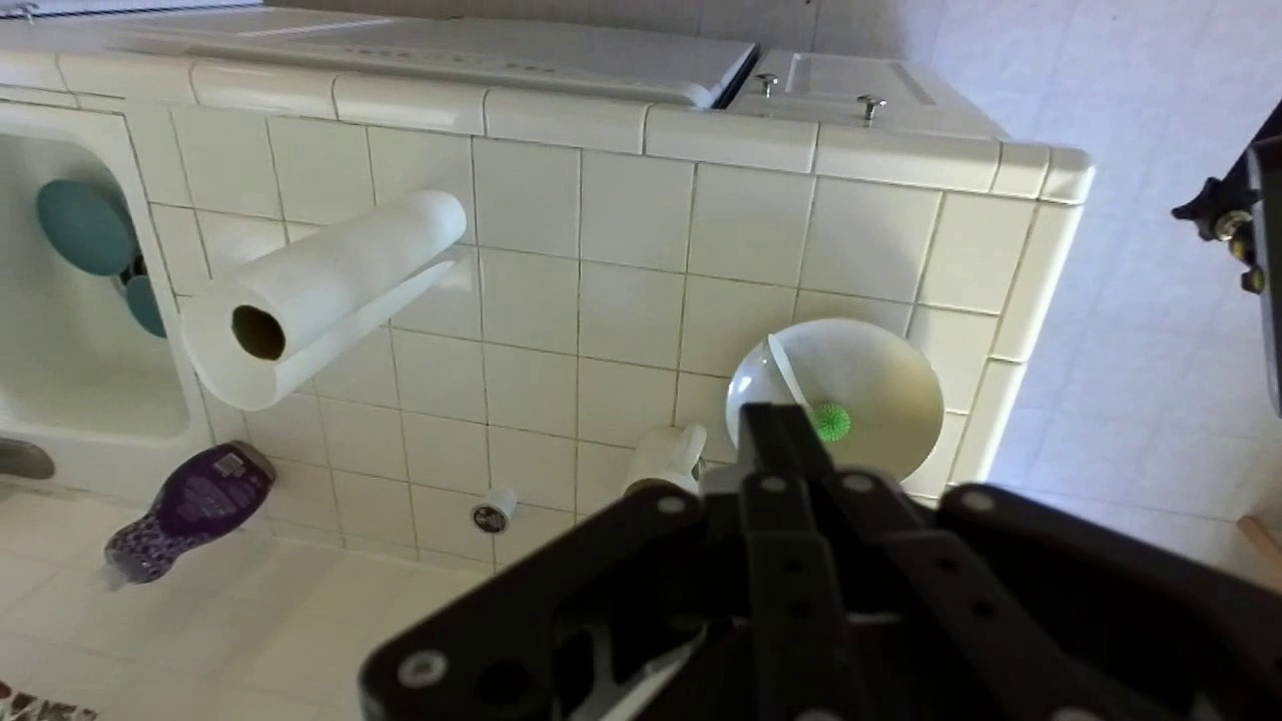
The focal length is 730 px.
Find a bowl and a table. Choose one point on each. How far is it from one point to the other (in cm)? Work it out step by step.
Bowl: pixel (896, 382), depth: about 73.0 cm
Table: pixel (622, 311), depth: about 77.2 cm
Difference across the image: about 28.4 cm
Depth difference = 77.2 - 73.0 = 4.2 cm
Straight-line distance = sqrt(difference across the image^2 + depth difference^2) = sqrt(28.4^2 + 4.2^2) = 28.7 cm
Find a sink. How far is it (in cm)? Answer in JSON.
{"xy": [79, 371], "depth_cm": 115.9}
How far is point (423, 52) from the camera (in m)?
0.848
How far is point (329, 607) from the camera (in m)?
0.952
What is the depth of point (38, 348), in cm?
112.5
